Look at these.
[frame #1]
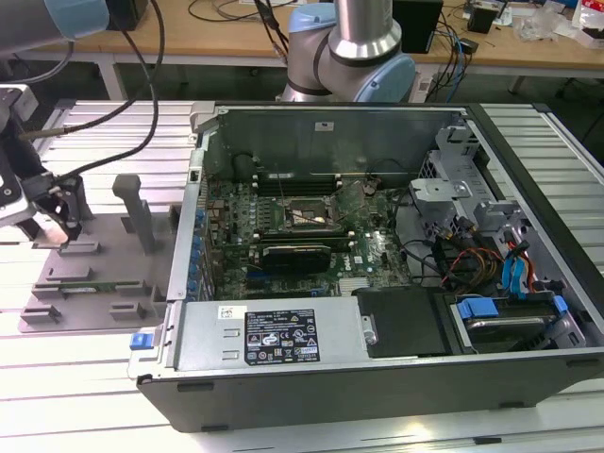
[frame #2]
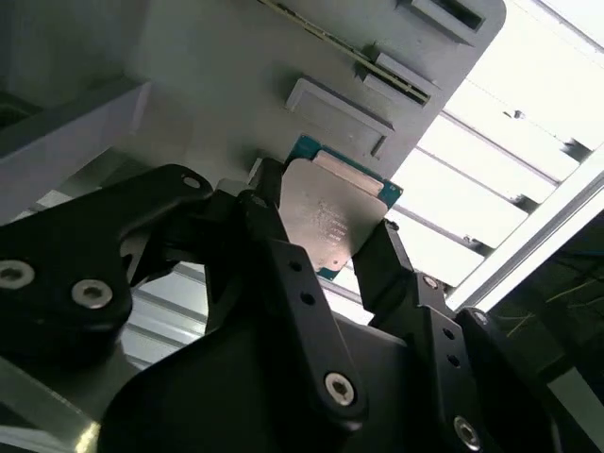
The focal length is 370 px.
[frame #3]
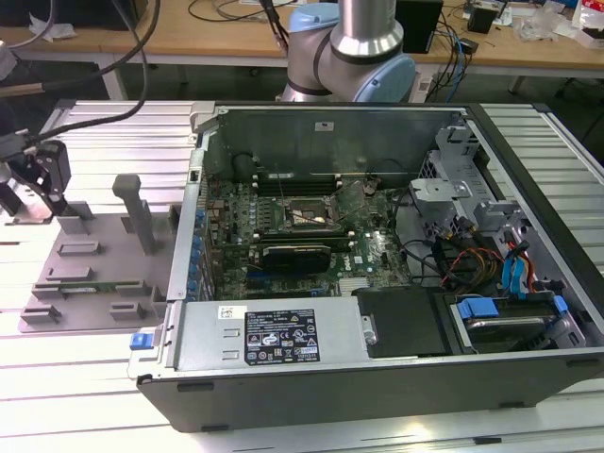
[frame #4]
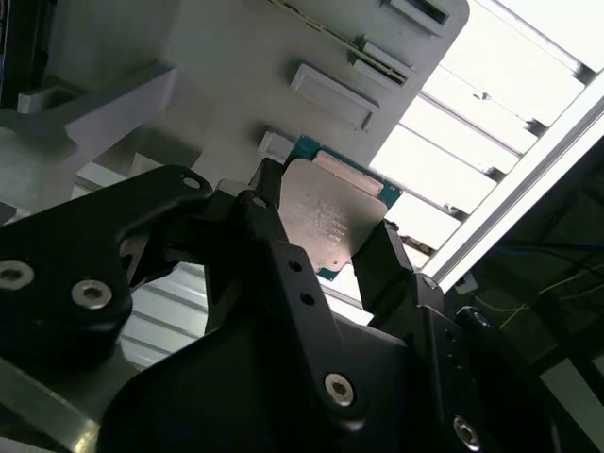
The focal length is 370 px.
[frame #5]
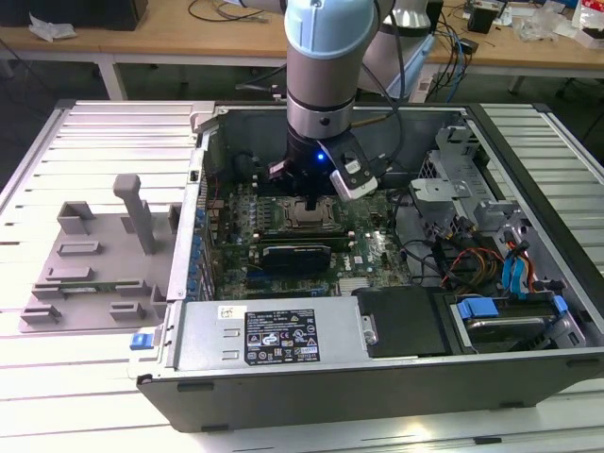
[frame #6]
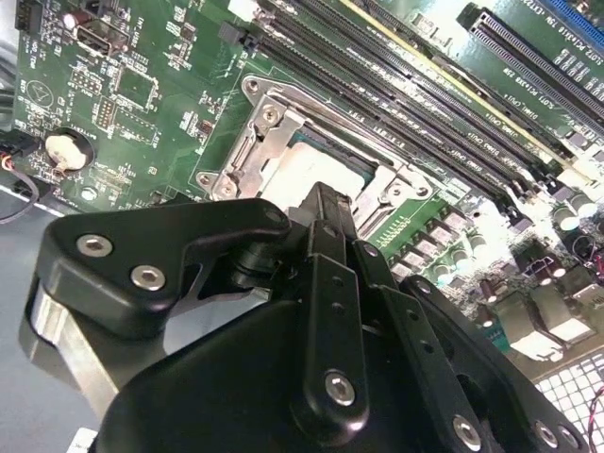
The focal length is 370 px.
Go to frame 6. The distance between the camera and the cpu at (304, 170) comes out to 178 mm.
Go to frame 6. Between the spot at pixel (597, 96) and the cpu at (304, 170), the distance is 126 mm.
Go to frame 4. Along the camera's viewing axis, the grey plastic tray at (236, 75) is 237 mm out.
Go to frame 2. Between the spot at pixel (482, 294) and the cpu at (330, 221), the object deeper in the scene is the spot at pixel (482, 294).
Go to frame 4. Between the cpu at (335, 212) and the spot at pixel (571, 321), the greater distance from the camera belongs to the spot at pixel (571, 321).
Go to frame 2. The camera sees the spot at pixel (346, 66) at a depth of 188 mm.
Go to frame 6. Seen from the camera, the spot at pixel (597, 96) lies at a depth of 152 mm.
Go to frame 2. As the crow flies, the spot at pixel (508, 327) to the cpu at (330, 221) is 1532 mm.
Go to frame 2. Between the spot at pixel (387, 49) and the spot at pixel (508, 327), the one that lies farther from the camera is the spot at pixel (508, 327).
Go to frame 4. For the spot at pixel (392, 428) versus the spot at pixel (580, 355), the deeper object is the spot at pixel (580, 355).
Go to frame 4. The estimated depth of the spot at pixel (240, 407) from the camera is 60 mm.
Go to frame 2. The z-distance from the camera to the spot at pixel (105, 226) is 75 mm.
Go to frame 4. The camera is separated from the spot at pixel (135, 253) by 87 mm.
